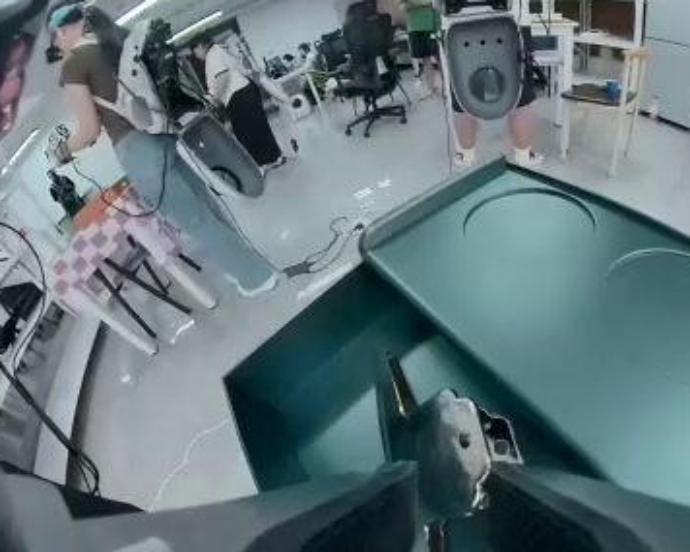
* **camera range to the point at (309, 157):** 303.2 cm
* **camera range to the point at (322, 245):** 173.0 cm
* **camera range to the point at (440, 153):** 198.2 cm
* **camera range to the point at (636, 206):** 91.7 cm
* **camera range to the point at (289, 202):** 239.1 cm
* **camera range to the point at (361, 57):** 237.5 cm
